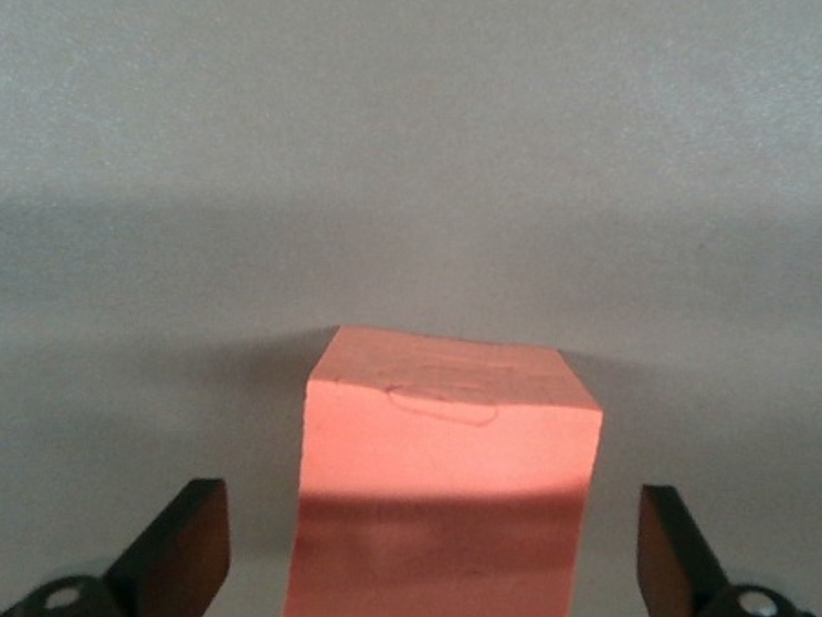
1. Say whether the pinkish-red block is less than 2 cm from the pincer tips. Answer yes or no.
no
